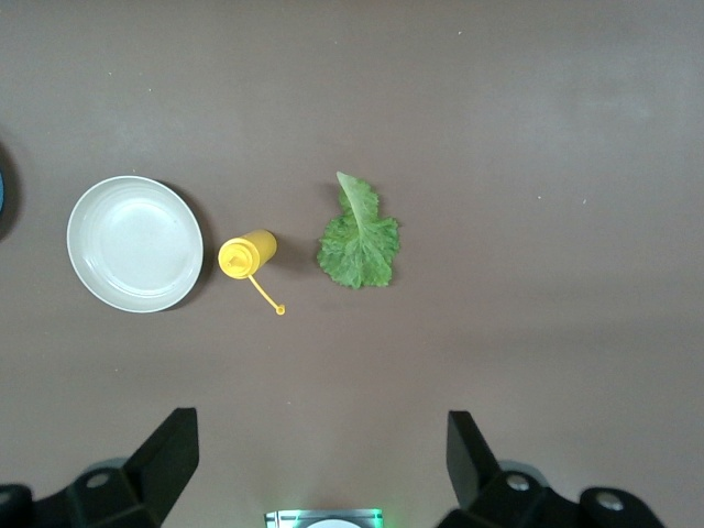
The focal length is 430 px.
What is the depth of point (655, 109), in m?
0.580
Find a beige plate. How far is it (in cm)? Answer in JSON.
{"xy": [134, 243], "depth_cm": 62.8}
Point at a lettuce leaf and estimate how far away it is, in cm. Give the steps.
Pixel: (359, 239)
Opposite edges: (349, 287), (373, 188)
Apparent span = sqrt((373 - 349)**2 + (287 - 188)**2) = 102 px
True span ~ 14.7 cm
Distance from the camera = focal length * true span / apparent span = 430 * 14.7 / 102 = 62.0 cm
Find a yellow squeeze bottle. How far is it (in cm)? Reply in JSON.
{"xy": [246, 255], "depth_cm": 48.1}
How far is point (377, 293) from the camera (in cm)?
63.8
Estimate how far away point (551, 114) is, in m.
0.585
